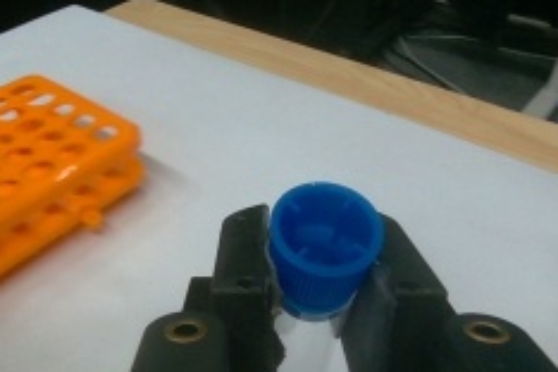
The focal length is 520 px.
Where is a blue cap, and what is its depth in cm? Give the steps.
Position in the image: (327, 232)
Edge pixels: (326, 184), (326, 315)
Apparent size = 315 − 184 = 131 px
Physical size ≈ 2.2 cm
Depth = focal length × physical size / apparent size = 520 × 2.2 / 131 = 8.7 cm
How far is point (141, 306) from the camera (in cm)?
28.1
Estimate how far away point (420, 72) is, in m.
1.713
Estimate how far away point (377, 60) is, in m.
1.771
